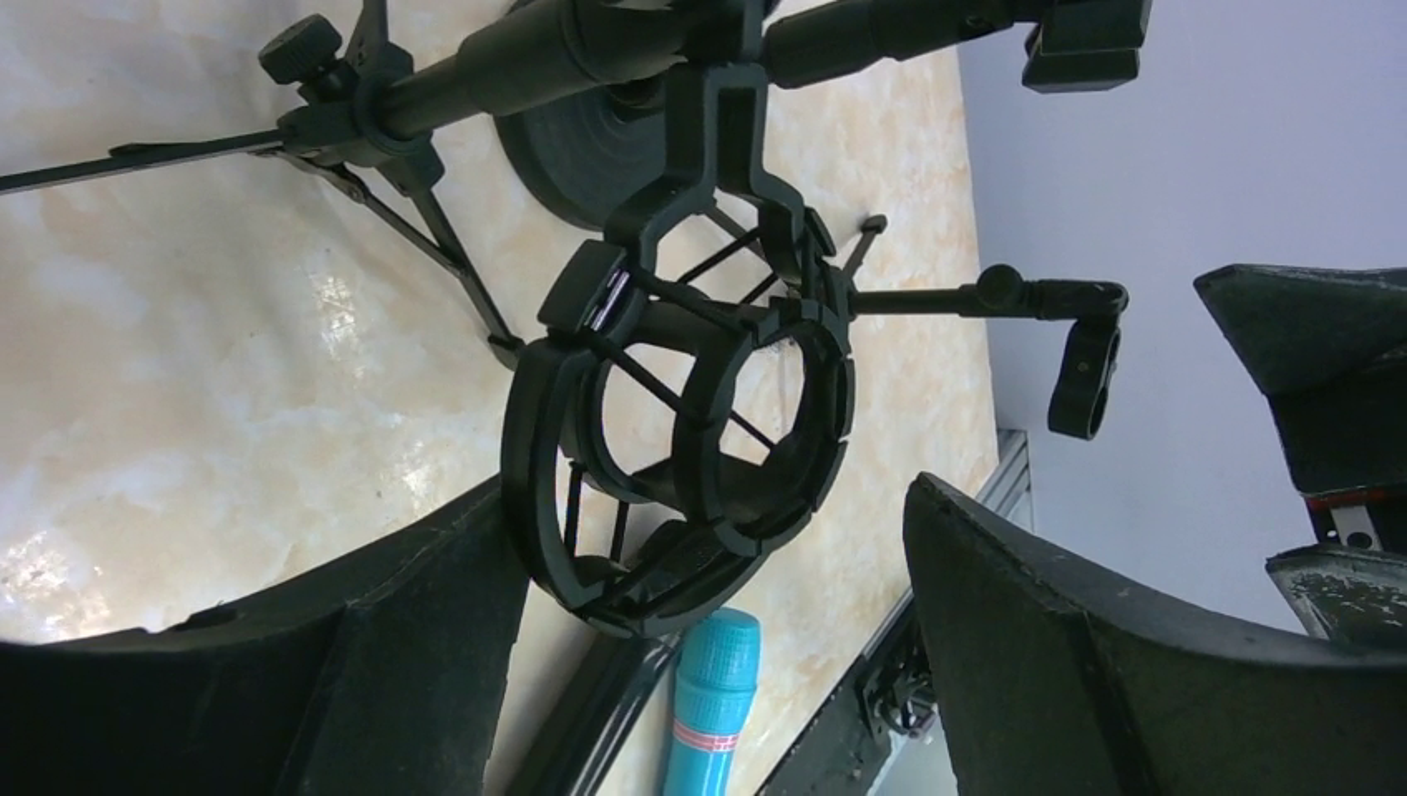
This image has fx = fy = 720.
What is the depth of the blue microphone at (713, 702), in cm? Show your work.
Physical size ≈ 4.2 cm
Edge pixels: (673, 699), (750, 706)
Apparent size = √((750 - 673)² + (706 - 699)²) = 77 px
Distance from the camera = focal length × physical size / apparent size = 720 × 4.2 / 77 = 39.3 cm
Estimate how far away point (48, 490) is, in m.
0.202
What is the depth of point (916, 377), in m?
0.620
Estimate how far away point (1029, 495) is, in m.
0.867
